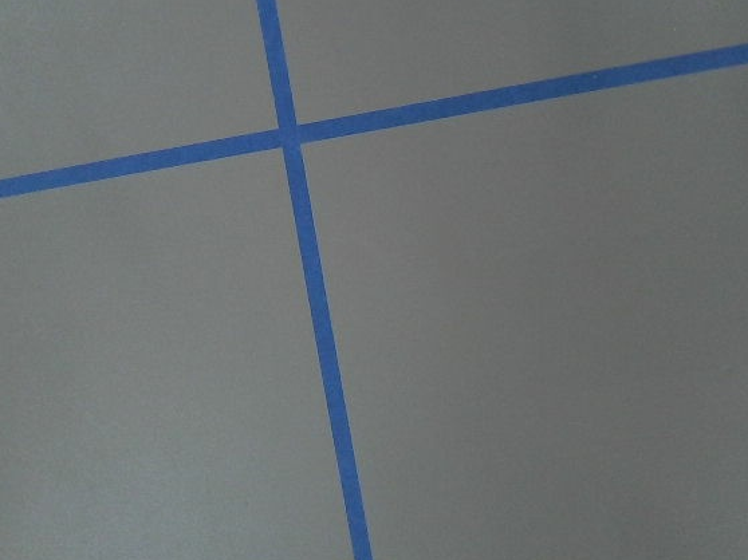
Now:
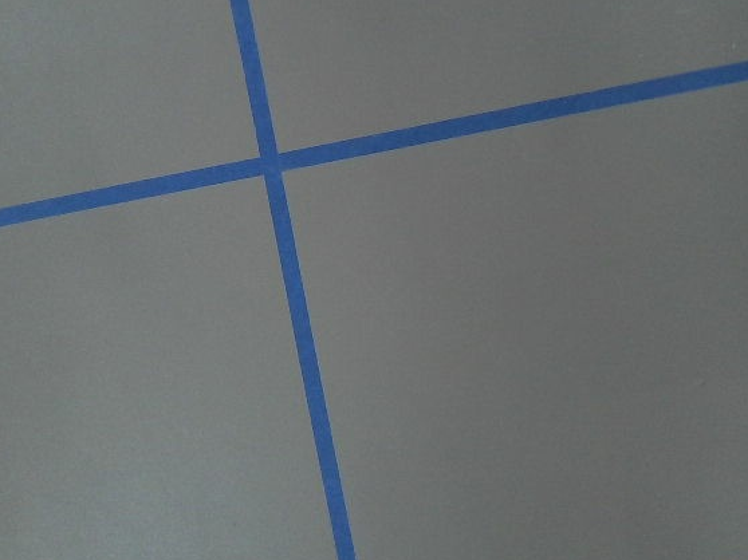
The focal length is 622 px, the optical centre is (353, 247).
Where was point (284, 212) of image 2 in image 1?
[303, 185]
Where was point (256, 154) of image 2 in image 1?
[275, 125]
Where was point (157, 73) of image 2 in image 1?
[174, 39]
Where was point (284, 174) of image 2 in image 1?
[304, 147]
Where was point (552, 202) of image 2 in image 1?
[578, 180]
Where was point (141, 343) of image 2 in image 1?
[154, 317]
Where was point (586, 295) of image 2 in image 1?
[610, 275]
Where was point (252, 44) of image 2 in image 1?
[272, 12]
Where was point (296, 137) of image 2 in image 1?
[317, 108]
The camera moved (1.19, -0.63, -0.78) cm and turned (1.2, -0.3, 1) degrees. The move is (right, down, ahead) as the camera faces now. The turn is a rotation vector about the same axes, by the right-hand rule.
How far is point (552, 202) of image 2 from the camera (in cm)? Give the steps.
Match in image 1: (578, 180)
Lens distortion: small
Without the rotation = (578, 180) rotated by (-1.2, 0.3, -1) degrees = (580, 189)
Disparity in x = 580 - 552 = 28 px
Pixels from centre = 580 - 353 = 227 px
Depth = (focal length * move right - pixels from centre * move ahead) / disparity = (622 * 1.19 - 227 * (-0.78)) / 28 = (740.18 - (-177.06)) / 28 = 917.24 / 28 = 32.8 cm
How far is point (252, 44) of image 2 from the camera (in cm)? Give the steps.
Match in image 1: (272, 12)
Lens distortion: small
Without the rotation = (272, 12) rotated by (-1.2, 0.3, -1) degrees = (272, 28)
Disparity in x = 272 - 252 = 20 px
Pixels from centre = 272 - 353 = -81 px
Depth = (focal length * move right - pixels from centre * move ahead) / disparity = (622 * 1.19 - (-81) * (-0.78)) / 20 = (740.18 - 63.18) / 20 = 677 / 20 = 33.9 cm
